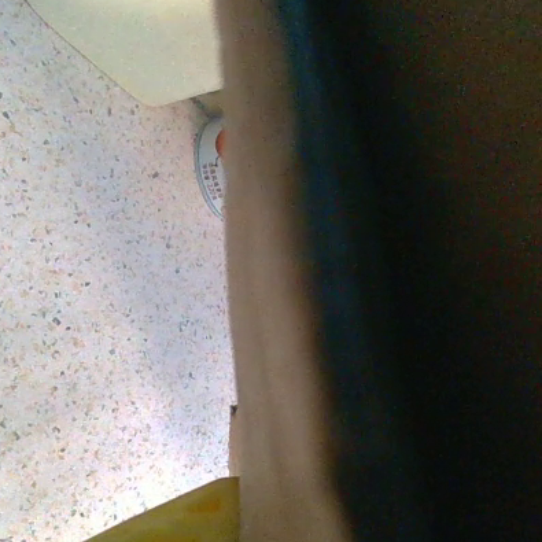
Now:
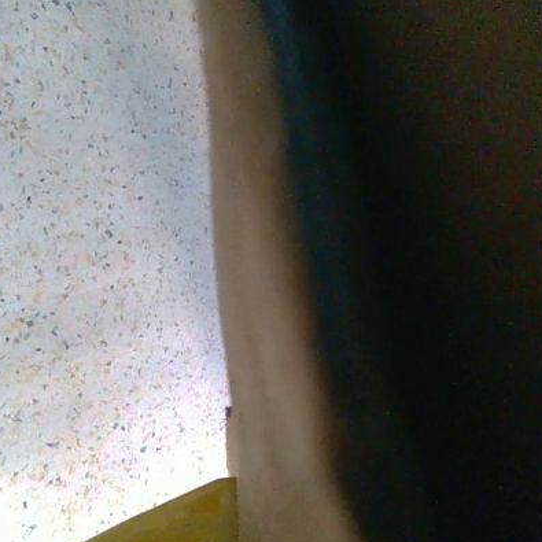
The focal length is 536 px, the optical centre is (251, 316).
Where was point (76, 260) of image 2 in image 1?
[23, 350]
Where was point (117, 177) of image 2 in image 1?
[62, 267]
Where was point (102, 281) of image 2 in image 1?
[51, 369]
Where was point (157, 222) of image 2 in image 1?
[106, 305]
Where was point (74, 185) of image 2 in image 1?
[18, 279]
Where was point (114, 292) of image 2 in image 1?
[65, 378]
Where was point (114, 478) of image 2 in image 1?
out of view
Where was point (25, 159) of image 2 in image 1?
out of view
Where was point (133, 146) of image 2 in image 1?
[77, 235]
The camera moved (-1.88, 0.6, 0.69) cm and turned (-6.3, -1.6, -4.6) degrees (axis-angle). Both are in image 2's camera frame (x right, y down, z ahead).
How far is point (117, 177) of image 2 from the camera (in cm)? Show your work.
In image 1: (62, 267)
Lens distortion: small
Without the rotation = (62, 267) rotated by (6.3, 1.6, 4.6) degrees = (82, 193)
Disparity in x = 82 - 117 = -35 px
Pixels from centre = 82 - 251 = -169 px
Depth = (focal length × move right - pixels from centre × move ahead) / disparity = (536 × (-1.88) - (-169) × 0.69) / (-35) = (-1007.68 - (-116.61)) / (-35) = -891.07 / (-35) = 25.5 cm
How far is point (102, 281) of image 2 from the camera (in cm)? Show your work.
In image 1: (51, 369)
Lens distortion: small
Without the rotation = (51, 369) rotated by (6.3, 1.6, 4.6) degrees = (67, 294)
Disparity in x = 67 - 102 = -35 px
Pixels from centre = 67 - 251 = -184 px
Depth = (focal length × move right - pixels from centre × move ahead) / disparity = (536 × (-1.88) - (-184) × 0.69) / (-35) = (-1007.68 - (-126.96)) / (-35) = -880.72 / (-35) = 25.2 cm
